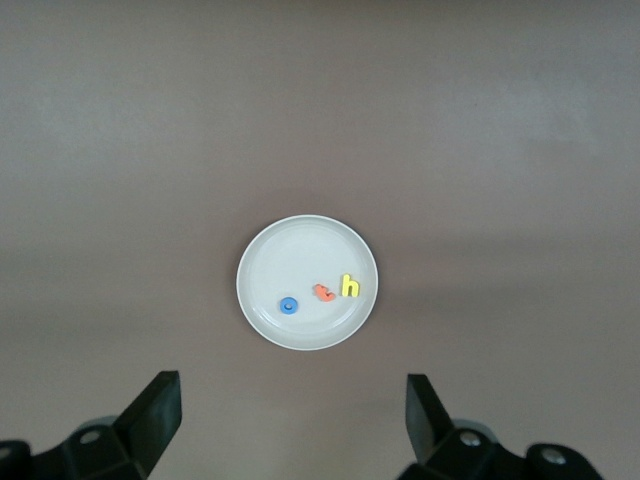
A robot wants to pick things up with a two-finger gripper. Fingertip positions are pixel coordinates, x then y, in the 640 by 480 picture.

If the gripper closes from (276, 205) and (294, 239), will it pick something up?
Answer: Yes

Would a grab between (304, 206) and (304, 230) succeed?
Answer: Yes

